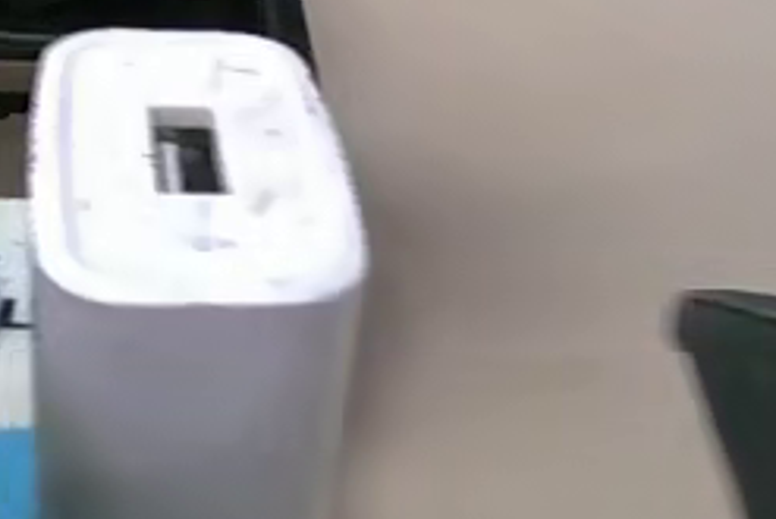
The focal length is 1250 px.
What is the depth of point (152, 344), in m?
0.09
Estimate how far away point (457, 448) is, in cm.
18.4
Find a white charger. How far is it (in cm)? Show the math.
Position in the image: (193, 394)
Endpoints: (36, 382), (347, 382)
Apparent size = 347 − 36 = 311 px
Physical size ≈ 2.5 cm
Distance from the camera = focal length × physical size / apparent size = 1250 × 2.5 / 311 = 10.0 cm
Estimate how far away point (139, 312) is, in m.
0.09
